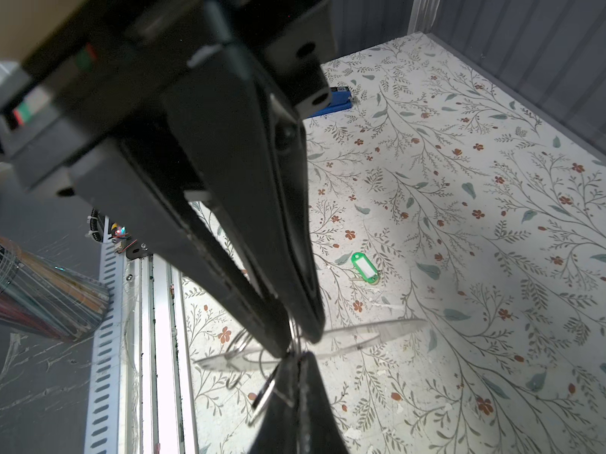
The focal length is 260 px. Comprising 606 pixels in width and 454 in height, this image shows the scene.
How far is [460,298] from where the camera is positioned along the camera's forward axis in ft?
1.127

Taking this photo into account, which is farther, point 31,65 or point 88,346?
point 88,346

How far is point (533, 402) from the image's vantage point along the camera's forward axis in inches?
11.22

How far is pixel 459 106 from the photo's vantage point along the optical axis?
1.711ft

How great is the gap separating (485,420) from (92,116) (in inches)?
15.64

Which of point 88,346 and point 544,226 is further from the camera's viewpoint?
point 544,226

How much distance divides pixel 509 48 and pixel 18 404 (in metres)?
1.010

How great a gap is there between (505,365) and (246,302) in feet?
1.188

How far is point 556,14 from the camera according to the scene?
0.449m

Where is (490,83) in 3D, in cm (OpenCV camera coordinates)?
(40.2, -28.9, 54.6)

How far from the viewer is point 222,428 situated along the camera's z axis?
30.0cm

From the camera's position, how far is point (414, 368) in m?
0.310

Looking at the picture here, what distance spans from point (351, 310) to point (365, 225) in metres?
0.128

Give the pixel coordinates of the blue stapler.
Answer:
(334, 105)

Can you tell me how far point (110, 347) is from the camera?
354mm

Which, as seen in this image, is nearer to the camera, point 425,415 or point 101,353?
point 425,415

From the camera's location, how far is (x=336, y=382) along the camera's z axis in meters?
0.311

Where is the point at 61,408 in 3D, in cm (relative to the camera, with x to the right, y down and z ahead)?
(-30.6, 21.5, 32.2)
